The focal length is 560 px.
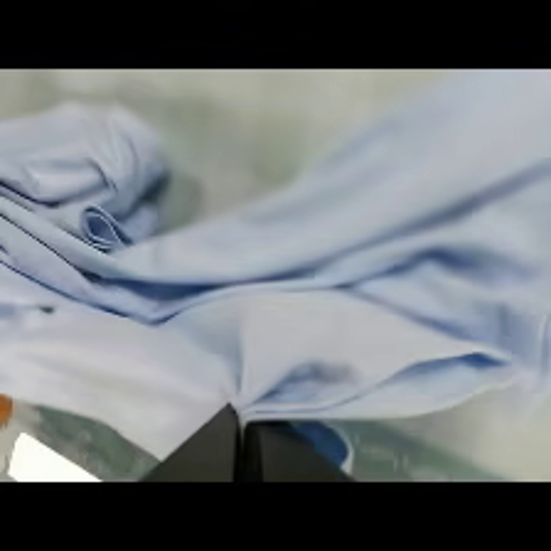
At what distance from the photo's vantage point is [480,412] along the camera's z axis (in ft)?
1.15

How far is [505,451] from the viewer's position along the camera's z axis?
0.35 metres

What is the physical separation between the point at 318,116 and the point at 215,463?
0.963 feet

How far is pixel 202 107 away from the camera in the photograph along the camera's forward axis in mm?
422

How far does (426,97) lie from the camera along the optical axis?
337mm

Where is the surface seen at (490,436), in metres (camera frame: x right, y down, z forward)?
(0.156, 0.081, 0.350)

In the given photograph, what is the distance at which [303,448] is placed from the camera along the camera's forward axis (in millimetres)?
152

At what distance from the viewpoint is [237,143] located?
1.346 ft

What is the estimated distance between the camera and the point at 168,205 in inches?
17.51

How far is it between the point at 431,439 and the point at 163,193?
0.877ft

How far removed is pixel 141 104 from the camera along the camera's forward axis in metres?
0.45

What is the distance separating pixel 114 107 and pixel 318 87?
7.01 inches

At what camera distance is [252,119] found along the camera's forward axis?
403mm

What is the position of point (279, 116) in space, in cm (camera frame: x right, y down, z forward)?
(2.8, -13.2, 39.2)

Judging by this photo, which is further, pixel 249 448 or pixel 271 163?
pixel 271 163

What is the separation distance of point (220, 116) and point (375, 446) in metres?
0.26

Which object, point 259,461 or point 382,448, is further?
point 382,448

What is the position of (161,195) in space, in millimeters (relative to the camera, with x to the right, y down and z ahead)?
(-62, -88, 447)

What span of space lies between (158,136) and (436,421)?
11.53 inches

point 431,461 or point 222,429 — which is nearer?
point 222,429
